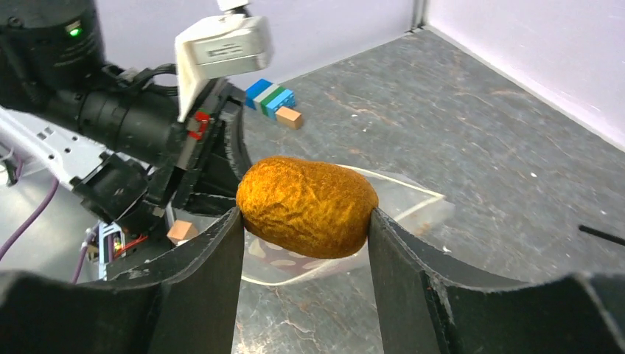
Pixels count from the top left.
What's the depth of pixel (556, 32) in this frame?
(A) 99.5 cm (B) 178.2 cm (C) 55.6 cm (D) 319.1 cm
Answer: (C) 55.6 cm
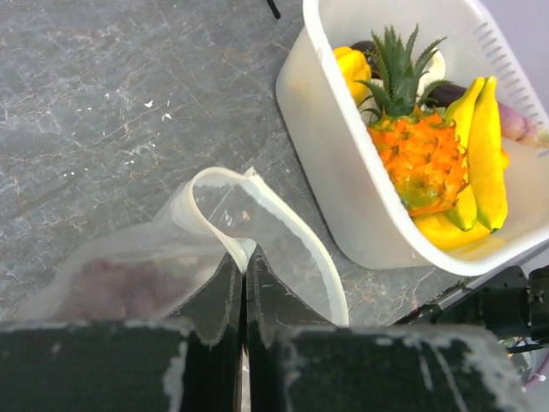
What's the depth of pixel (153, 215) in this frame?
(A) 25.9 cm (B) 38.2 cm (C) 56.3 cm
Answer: (B) 38.2 cm
